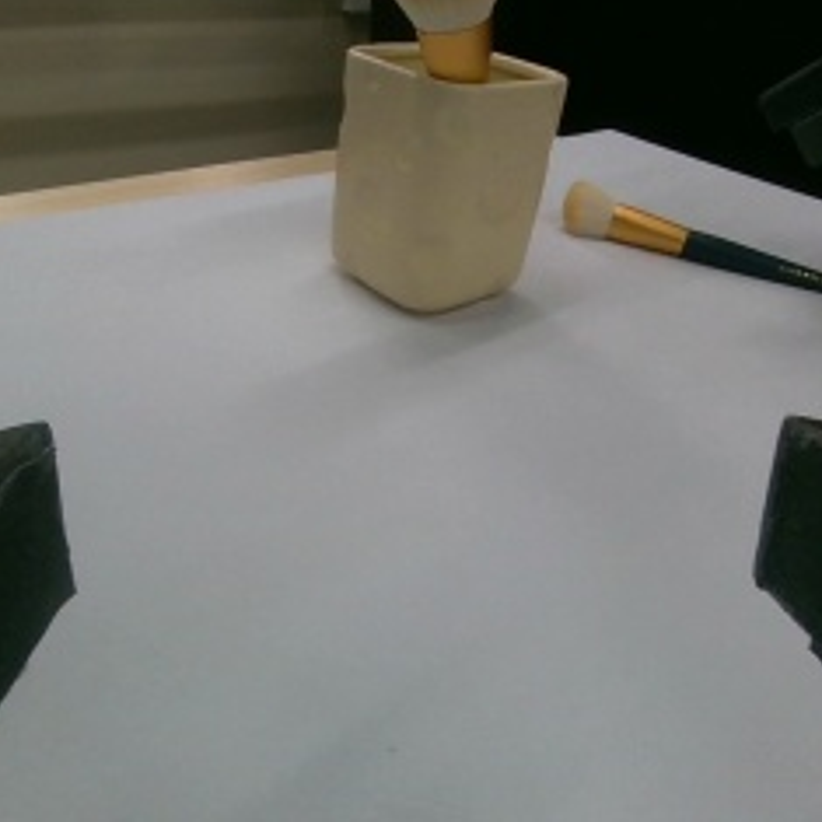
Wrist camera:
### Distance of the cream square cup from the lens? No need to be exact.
From the look of it, the cream square cup is 316 mm from the camera.

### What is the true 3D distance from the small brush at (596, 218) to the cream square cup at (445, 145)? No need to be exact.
The estimated distance from the cream square cup at (445, 145) to the small brush at (596, 218) is 193 mm.

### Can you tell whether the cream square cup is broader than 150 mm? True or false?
false

